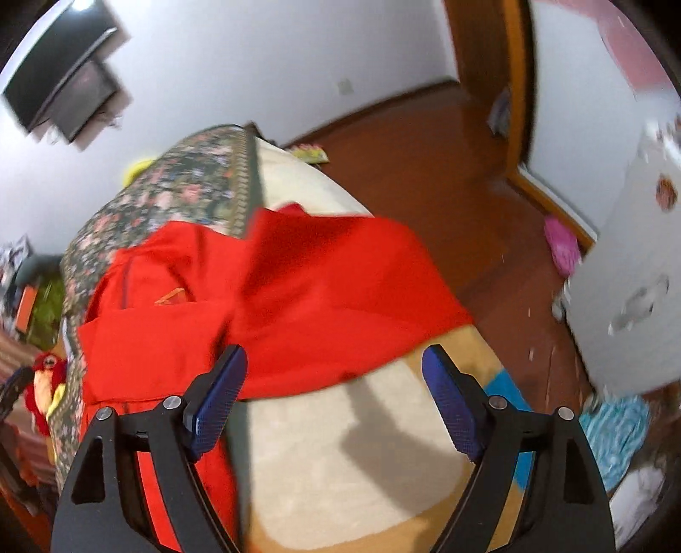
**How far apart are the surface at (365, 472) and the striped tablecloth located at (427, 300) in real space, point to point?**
This image doesn't seem to have a striped tablecloth in it.

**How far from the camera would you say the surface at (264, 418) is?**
Looks like 19.7 cm.

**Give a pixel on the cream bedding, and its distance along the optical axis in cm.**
(341, 460), 15.5 cm

